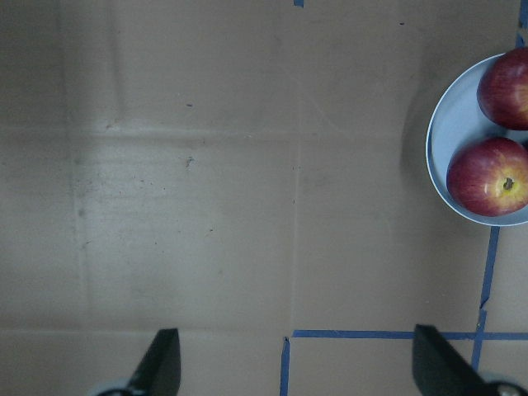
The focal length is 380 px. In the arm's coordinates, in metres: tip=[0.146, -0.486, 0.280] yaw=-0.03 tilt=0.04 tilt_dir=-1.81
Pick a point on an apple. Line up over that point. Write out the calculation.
Apple: at (488, 171)
Spot straight below the gripper: (279, 215)
Error right in the picture ≈ 0.197 m
Error up in the picture ≈ 0.053 m
Picture right, in the arm's axes = (cos(yaw), sin(yaw)) = (cos(-0.03), sin(-0.03)) = (1.000, -0.030)
Picture up, in the arm's axes = (-sin(yaw), cos(yaw)) = (0.030, 1.000)
Move = error right × picture right + error up × picture up = 0.197 × (1.000, -0.030) + 0.053 × (0.030, 1.000) = (0.199, 0.047) m
Target = tip + move = (0.146, -0.486) + (0.199, 0.047) = (0.345, -0.439) m
Distance to move = √(0.199² + 0.047²) = 0.204 m
Lined up before moving (within 0.02 m)? 0.204 ≥ 0.02, so no
